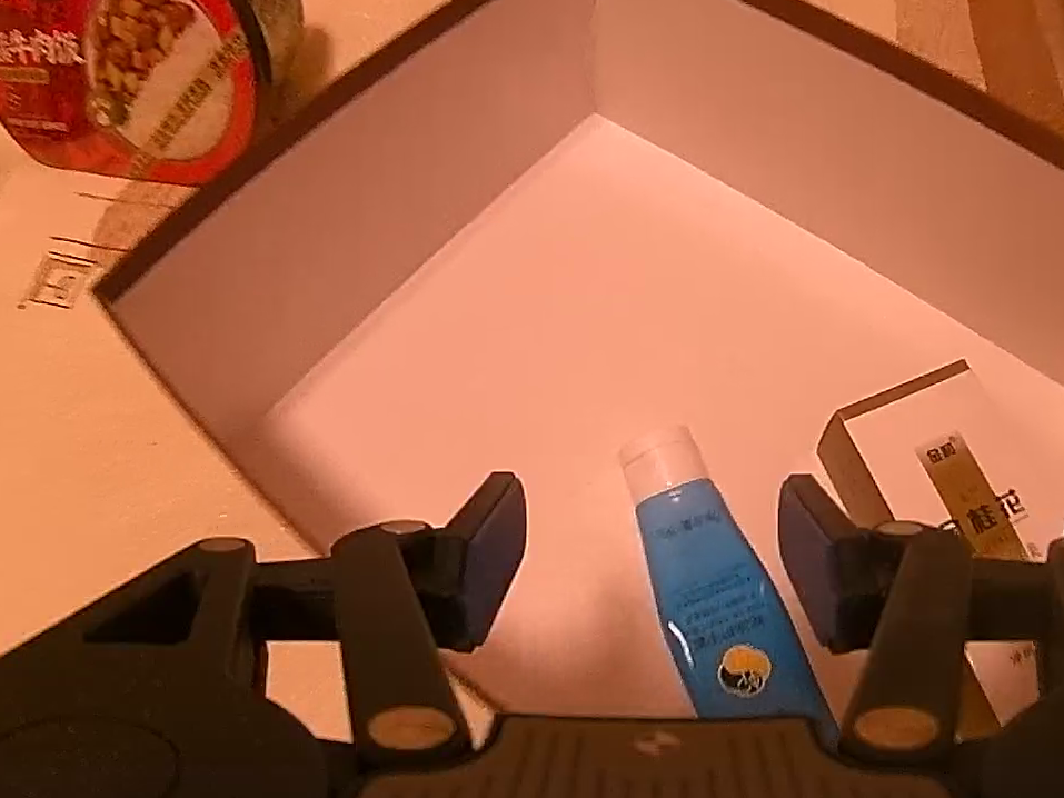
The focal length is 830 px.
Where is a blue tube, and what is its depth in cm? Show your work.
Position in the image: (719, 584)
Opposite edges: (659, 622), (769, 573)
Span in the image = sqrt((769 - 659)^2 + (622 - 573)^2) = 120 px
Physical span: about 4.1 cm
Depth = focal length * physical span / span in the image = 830 * 4.1 / 120 = 28.4 cm
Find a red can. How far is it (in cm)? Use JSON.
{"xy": [123, 51], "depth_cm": 33.3}
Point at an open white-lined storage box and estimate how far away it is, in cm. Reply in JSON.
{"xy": [903, 162], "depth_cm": 31.7}
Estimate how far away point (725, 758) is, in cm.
5.8
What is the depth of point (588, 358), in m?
0.342
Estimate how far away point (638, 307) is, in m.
0.358
